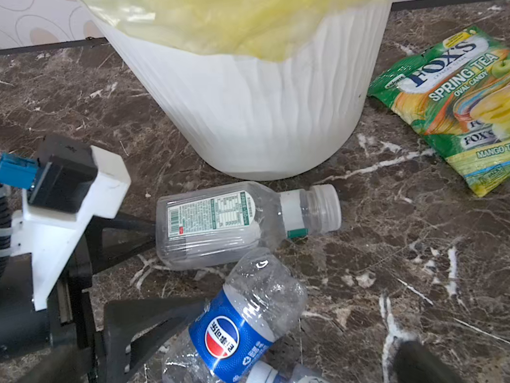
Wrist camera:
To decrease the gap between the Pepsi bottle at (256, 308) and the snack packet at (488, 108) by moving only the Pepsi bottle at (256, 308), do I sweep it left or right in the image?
right

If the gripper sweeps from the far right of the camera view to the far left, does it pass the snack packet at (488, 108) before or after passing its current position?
before

